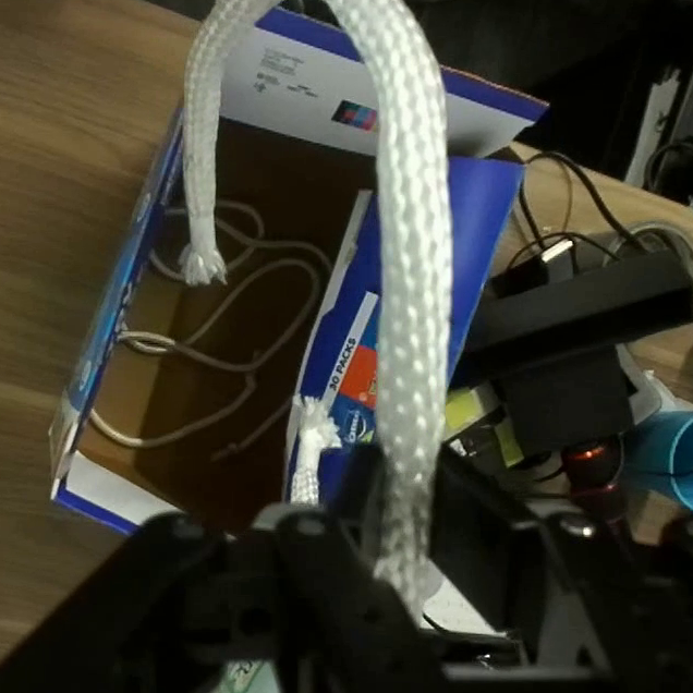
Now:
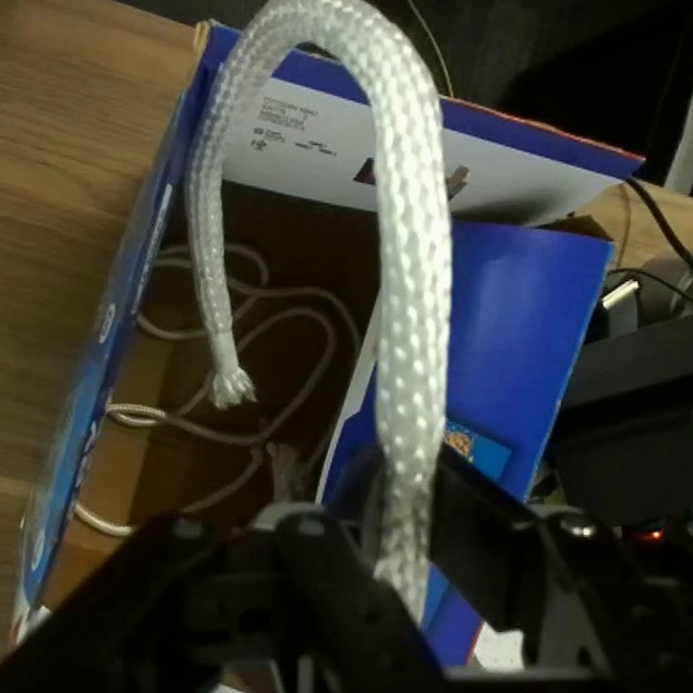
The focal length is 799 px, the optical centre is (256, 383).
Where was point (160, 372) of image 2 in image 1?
[172, 308]
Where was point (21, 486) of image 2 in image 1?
[51, 400]
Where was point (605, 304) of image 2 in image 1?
[544, 258]
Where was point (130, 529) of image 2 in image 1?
[141, 441]
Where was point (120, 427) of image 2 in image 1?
[135, 353]
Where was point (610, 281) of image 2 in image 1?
[549, 239]
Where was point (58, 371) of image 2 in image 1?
[86, 302]
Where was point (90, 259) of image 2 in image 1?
[116, 210]
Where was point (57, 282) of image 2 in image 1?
[87, 228]
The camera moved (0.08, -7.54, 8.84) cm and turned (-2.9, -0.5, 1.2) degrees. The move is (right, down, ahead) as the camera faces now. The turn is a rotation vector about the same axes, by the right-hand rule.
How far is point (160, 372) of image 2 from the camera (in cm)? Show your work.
In image 1: (172, 308)
Lens distortion: small
Corrected for the turn = (172, 308) rotated by (2.9, 0.5, -1.2) degrees = (177, 269)
Disparity in y = 269 - 372 = -103 px
Pixels from centre = 269 - 383 = -114 px
Depth = (focal length · move down - pixels from centre · move ahead) / disparity = (799 · (-7.54) - (-114) · 8.84) / (-103) = (-6024.46 - (-1007.76)) / (-103) = -5016.7 / (-103) = 48.7 cm
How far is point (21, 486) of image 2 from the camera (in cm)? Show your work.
In image 1: (51, 400)
Lens distortion: small
Corrected for the turn = (51, 400) rotated by (2.9, 0.5, -1.2) degrees = (58, 364)
Disparity in y = 364 - 486 = -122 px
Pixels from centre = 364 - 383 = -19 px
Depth = (focal length · move down - pixels from centre · move ahead) / disparity = (799 · (-7.54) - (-19) · 8.84) / (-122) = (-6024.46 - (-167.96)) / (-122) = -5856.5 / (-122) = 48.0 cm
